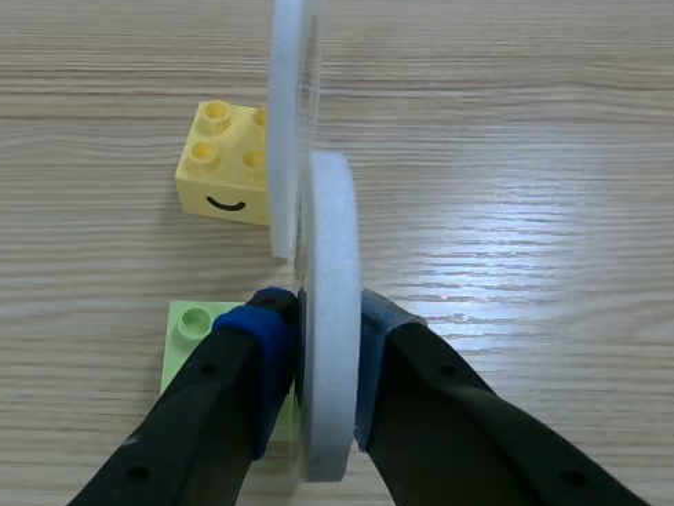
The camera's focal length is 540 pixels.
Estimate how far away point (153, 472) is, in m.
0.084
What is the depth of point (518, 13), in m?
0.224
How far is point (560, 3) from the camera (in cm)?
22.6
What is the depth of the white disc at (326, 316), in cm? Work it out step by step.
Real span ≈ 1.1 cm
Edge pixels: (305, 316), (360, 316)
Apparent span = 360 - 305 = 55 px
Distance = focal length * real span / apparent span = 540 * 1.1 / 55 = 10.8 cm
